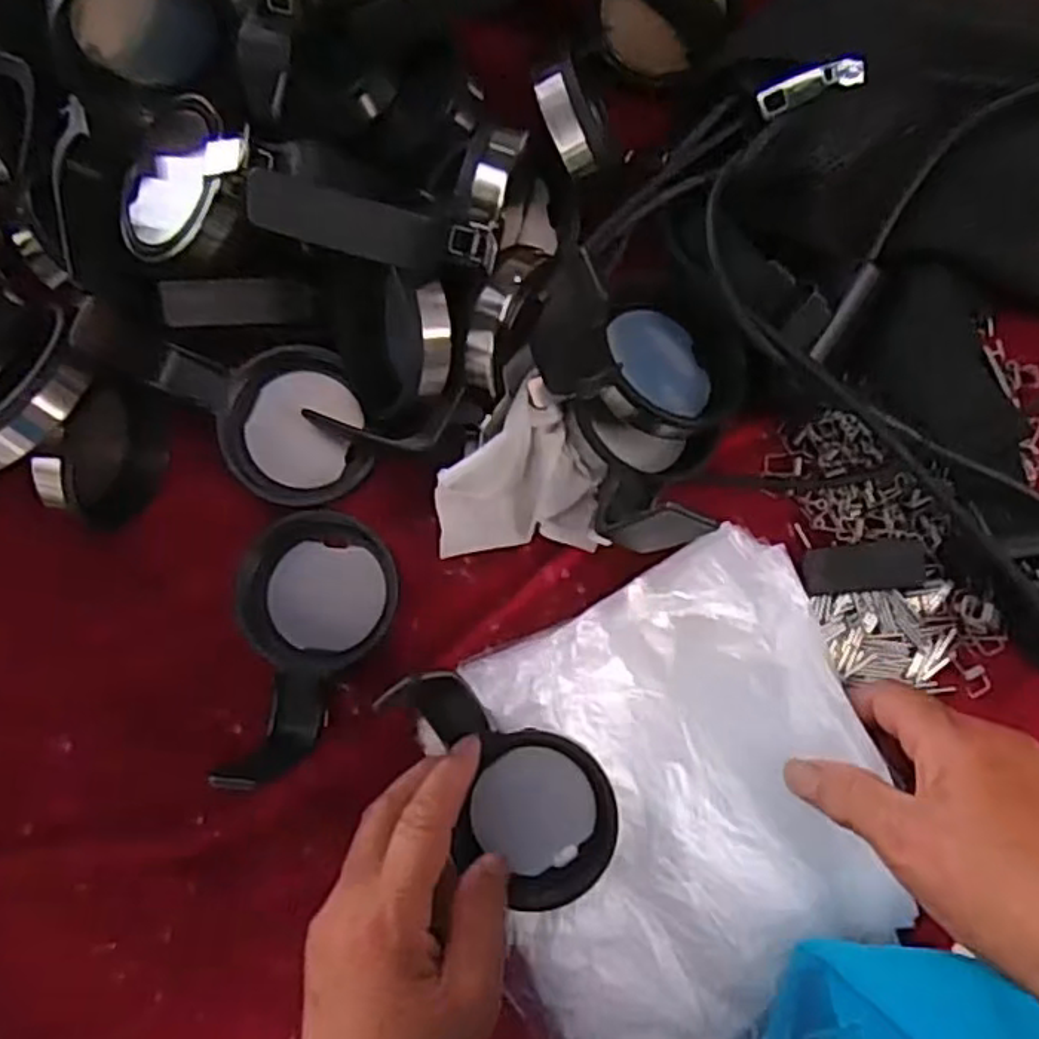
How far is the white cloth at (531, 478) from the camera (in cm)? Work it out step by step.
Opposite edges: (529, 376), (527, 544)
Real span ≈ 7.3 cm
Span in pixels = √((529 − 527)² + (544 − 376)²) = 168 px
Focal length ≈ 850 px
Depth = focal length × real span ÷ span in pixels = 850 × 7.3 ÷ 168 = 36.9 cm
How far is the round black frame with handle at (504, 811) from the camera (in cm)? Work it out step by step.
Opposite edges: (437, 671), (555, 910)
Real span ≈ 11.4 cm
Span in pixels = √((555 − 437)² + (910 − 671)²) = 267 px
Depth = focal length × real span ÷ span in pixels = 850 × 11.4 ÷ 267 = 36.3 cm
